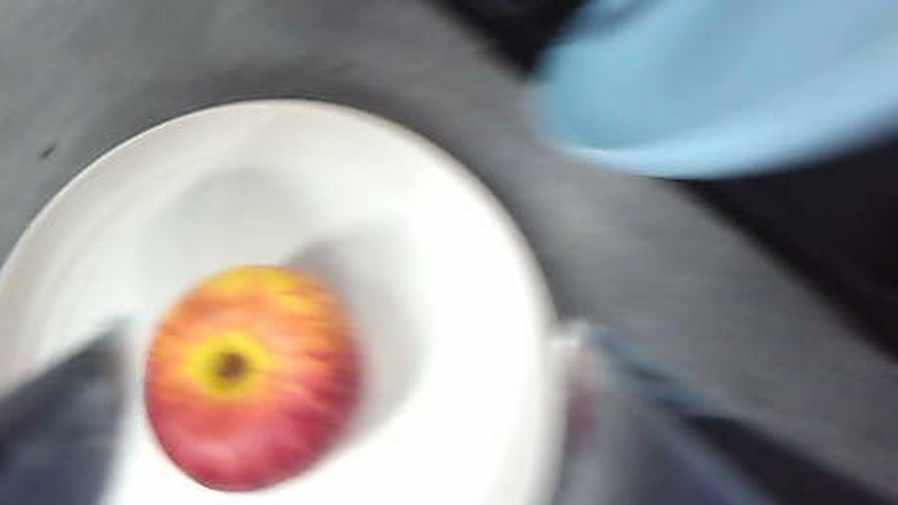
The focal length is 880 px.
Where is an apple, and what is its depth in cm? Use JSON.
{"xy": [252, 365], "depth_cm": 25.9}
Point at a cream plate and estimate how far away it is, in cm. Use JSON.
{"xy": [435, 486], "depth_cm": 30.6}
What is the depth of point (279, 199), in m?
0.332
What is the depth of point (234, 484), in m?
0.259
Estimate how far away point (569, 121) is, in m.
0.261
